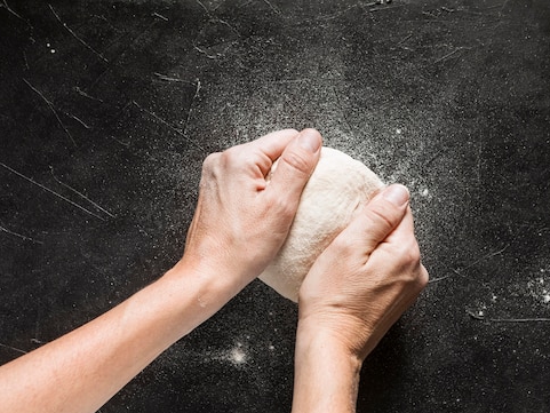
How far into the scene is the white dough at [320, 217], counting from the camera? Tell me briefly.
Close to 35.2 inches.

